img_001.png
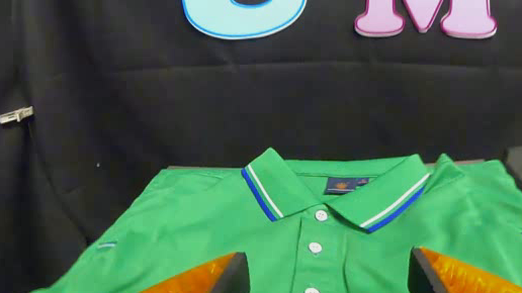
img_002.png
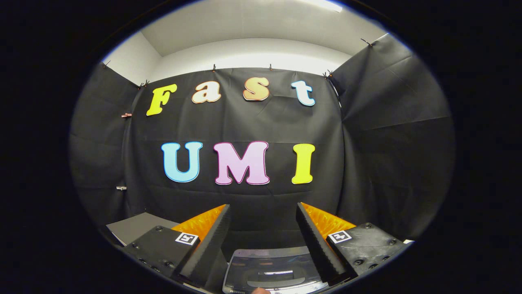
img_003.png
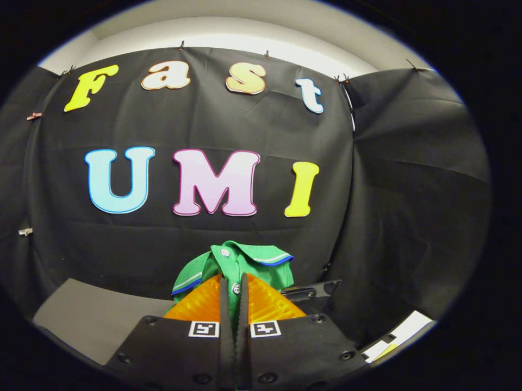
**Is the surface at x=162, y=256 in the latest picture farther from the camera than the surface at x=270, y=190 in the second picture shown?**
no

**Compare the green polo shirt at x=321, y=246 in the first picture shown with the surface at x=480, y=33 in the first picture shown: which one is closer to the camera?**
the green polo shirt at x=321, y=246 in the first picture shown

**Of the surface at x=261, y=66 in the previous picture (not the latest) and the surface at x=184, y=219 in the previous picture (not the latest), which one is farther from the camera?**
the surface at x=261, y=66 in the previous picture (not the latest)

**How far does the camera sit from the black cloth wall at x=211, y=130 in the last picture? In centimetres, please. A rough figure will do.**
67 centimetres

